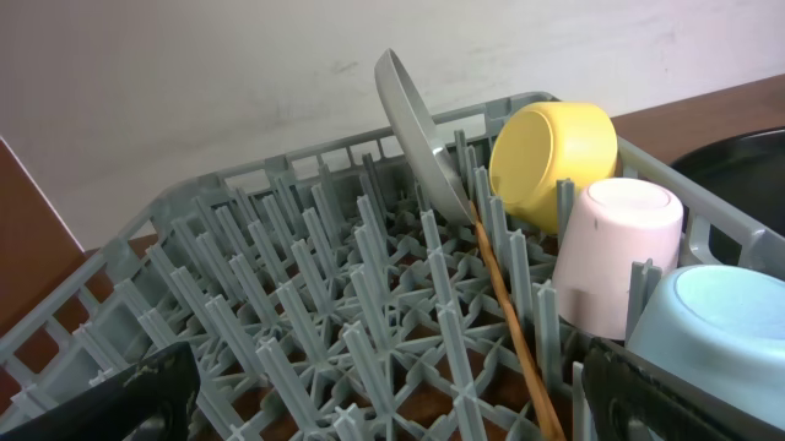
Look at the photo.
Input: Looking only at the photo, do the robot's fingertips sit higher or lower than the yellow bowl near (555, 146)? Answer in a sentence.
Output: In the photo, the robot's fingertips appear lower than the yellow bowl near (555, 146).
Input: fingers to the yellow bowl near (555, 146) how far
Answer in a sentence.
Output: The gap from the gripper tips to the yellow bowl near (555, 146) is around 26.0cm.
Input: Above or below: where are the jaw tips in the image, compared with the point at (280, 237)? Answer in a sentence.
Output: In the image, the jaw tips are below the point at (280, 237).
